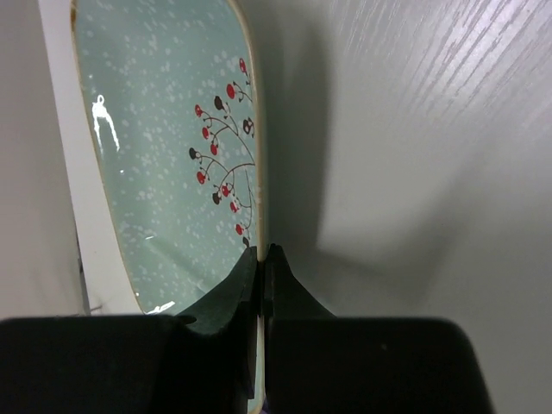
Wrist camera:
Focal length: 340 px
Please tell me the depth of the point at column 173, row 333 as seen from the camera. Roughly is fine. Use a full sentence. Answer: The depth of the point at column 173, row 333 is 3 centimetres.
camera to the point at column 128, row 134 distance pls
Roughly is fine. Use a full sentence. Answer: From where the picture was taken, the point at column 128, row 134 is about 19 centimetres away.
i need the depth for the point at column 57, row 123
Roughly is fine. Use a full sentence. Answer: The depth of the point at column 57, row 123 is 37 centimetres.
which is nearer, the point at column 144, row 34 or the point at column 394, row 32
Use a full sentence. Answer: In this photo, of the point at column 144, row 34 and the point at column 394, row 32, the one closer to the camera is the point at column 394, row 32.
